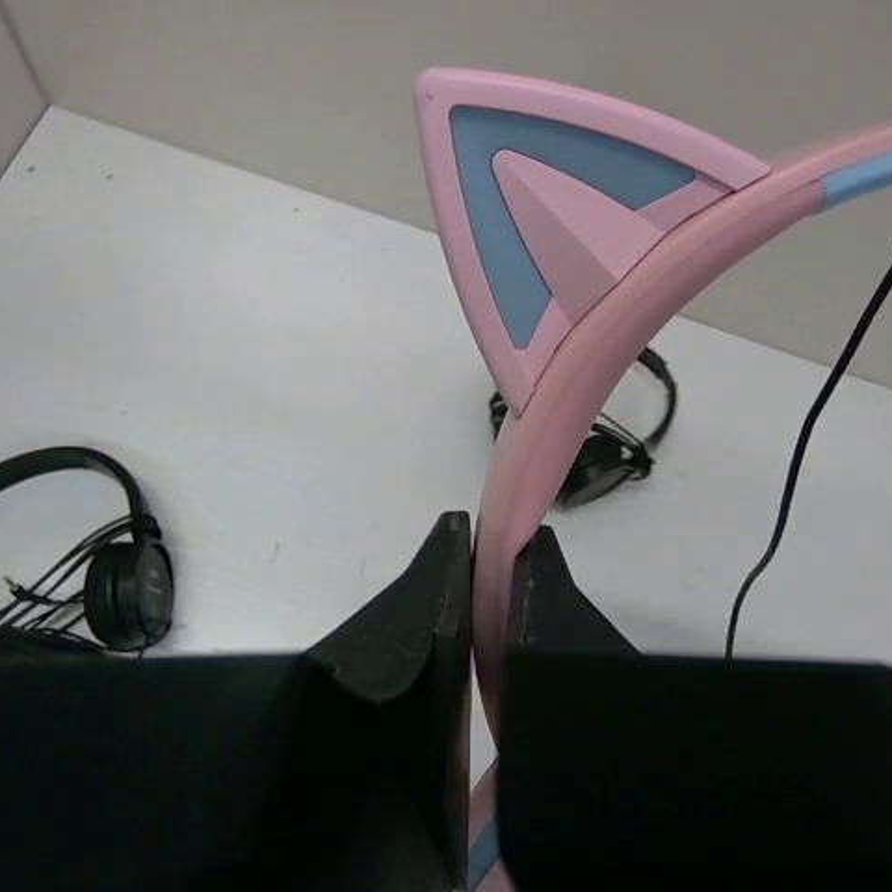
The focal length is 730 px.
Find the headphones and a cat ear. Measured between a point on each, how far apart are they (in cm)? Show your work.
Headphones: at (127, 599), depth ≈ 44.4 cm
Cat ear: at (556, 184), depth ≈ 11.1 cm
Difference across the image ≈ 28.3 cm
Depth difference = 44.4 - 11.1 = 33.3 cm
Total distance = √(difference across the image² + depth difference²) = √(28.3² + 33.3²) = 43.7 cm
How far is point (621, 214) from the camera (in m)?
0.112
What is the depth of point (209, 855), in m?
0.032
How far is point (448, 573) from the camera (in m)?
0.107
